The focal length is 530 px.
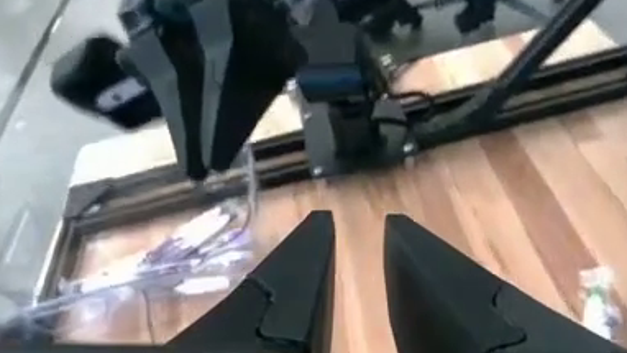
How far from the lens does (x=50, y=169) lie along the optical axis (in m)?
2.303

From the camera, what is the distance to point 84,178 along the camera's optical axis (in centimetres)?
72.5

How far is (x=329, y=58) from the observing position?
530 mm

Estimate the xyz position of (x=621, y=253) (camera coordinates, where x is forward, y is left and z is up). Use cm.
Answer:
(48.0, -27.7, -6.9)

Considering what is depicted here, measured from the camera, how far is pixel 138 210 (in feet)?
2.141

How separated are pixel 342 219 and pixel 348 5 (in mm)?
354

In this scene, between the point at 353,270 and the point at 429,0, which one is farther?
the point at 429,0

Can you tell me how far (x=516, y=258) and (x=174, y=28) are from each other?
0.384 m

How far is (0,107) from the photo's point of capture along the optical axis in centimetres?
281.0

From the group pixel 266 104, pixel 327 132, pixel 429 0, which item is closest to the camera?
pixel 266 104

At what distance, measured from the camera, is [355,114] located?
0.608 metres

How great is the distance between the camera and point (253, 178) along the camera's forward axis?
62.7 centimetres

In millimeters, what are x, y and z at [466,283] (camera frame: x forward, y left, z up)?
(75, -22, -15)

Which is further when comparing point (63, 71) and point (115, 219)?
point (115, 219)

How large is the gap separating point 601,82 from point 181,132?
1.848 ft

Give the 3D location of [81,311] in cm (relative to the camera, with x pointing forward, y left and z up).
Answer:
(55.6, 24.2, -14.0)

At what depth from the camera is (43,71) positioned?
2993 mm

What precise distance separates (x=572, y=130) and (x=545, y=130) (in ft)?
0.090

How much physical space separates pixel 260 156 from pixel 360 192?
0.476 feet

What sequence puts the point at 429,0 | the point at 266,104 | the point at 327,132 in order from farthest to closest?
1. the point at 429,0
2. the point at 327,132
3. the point at 266,104

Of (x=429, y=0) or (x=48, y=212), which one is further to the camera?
(x=429, y=0)

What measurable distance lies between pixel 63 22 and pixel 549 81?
11.435 ft

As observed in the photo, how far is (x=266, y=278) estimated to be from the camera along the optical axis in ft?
0.251
